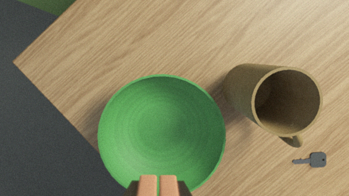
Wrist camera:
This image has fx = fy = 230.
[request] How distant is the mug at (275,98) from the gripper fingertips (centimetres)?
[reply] 29.5 cm
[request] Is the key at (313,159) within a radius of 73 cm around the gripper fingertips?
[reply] yes
